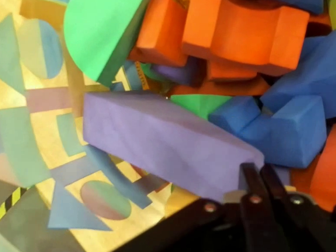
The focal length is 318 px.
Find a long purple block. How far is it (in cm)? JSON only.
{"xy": [167, 140], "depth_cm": 18.7}
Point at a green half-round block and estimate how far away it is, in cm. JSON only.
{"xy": [100, 34], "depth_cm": 18.1}
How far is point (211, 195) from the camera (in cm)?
18.3
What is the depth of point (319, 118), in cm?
17.3
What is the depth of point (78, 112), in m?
0.228
